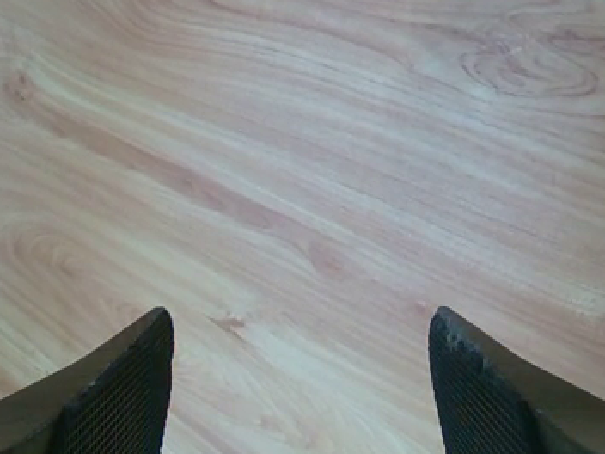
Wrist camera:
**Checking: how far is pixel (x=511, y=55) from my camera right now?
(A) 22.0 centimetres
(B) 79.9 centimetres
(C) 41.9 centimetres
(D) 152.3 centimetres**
(A) 22.0 centimetres

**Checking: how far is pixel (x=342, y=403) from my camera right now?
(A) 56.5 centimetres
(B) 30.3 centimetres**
(B) 30.3 centimetres

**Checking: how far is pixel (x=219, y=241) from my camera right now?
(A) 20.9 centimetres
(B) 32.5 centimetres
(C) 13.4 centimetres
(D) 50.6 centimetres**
(B) 32.5 centimetres

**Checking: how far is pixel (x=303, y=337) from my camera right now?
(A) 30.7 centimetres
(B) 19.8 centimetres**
(A) 30.7 centimetres

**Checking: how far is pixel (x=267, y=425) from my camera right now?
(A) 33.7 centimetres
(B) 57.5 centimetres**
(A) 33.7 centimetres

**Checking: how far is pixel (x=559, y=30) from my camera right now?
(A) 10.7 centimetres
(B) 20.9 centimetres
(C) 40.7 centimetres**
(B) 20.9 centimetres

